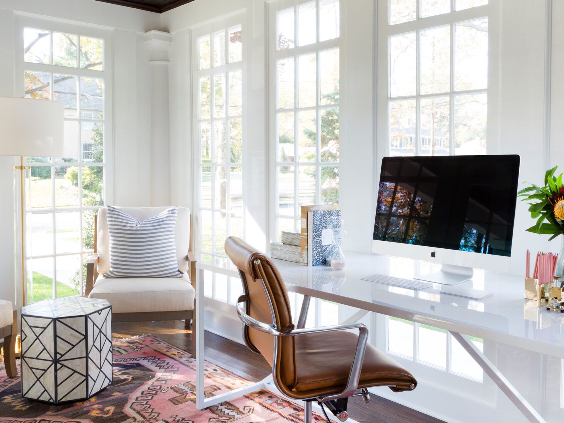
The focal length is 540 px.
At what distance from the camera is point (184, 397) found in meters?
2.97

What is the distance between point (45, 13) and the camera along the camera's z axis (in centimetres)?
405

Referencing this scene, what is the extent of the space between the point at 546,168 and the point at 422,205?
0.61 metres

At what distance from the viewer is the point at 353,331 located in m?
3.11

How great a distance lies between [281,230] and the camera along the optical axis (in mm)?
3758

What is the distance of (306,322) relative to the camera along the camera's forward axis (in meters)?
3.62

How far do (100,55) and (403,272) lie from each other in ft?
10.8

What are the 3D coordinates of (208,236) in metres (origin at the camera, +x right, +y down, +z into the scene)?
(-0.60, 0.21, 4.42)

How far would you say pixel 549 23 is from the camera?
237 cm

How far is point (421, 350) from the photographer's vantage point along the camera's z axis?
9.75ft

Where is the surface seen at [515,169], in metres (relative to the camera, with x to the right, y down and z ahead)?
(0.86, -0.16, 2.02)

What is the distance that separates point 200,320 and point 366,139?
137 cm

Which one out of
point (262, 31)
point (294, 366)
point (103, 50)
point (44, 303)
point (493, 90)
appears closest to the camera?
point (294, 366)

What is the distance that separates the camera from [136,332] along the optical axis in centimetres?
415

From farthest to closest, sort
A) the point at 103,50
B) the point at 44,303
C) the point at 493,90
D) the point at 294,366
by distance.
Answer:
1. the point at 103,50
2. the point at 44,303
3. the point at 493,90
4. the point at 294,366

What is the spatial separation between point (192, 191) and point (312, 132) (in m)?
1.48

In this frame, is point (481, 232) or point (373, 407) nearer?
point (481, 232)

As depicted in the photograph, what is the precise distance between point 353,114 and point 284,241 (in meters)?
0.94

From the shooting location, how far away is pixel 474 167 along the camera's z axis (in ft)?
7.09

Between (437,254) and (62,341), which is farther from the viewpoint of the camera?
(62,341)

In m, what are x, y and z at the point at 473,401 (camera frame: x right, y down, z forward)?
(0.92, 0.91, 2.70)

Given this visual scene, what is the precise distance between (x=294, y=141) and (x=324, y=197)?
17.6 inches

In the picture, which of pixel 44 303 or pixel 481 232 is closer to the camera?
pixel 481 232
